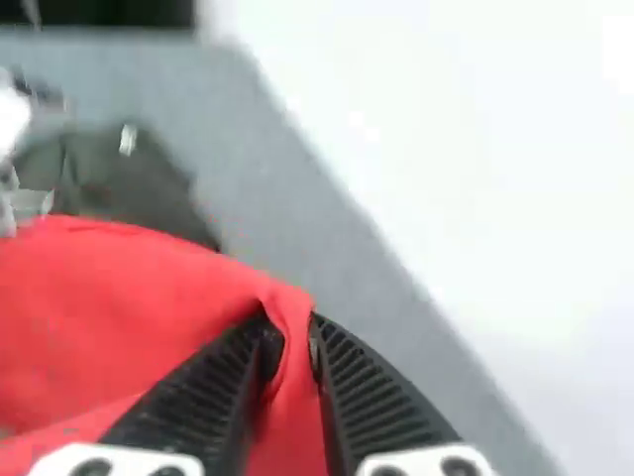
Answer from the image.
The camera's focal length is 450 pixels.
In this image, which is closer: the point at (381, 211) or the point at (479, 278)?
The point at (479, 278)
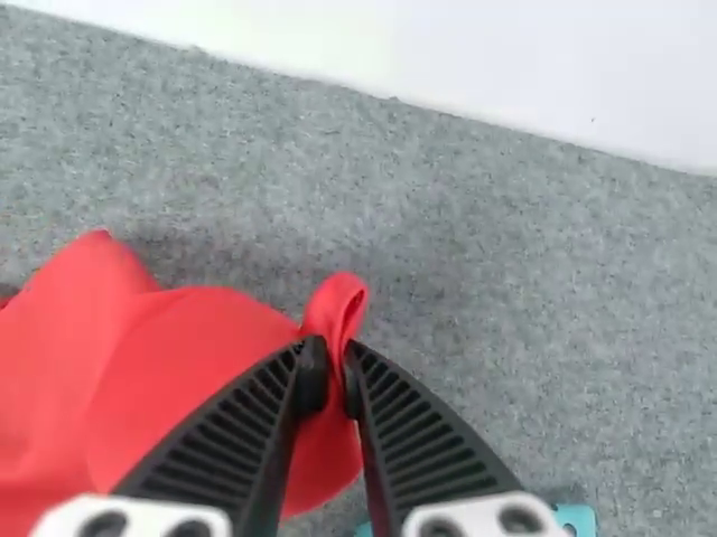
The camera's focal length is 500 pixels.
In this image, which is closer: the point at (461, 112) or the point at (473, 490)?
The point at (473, 490)
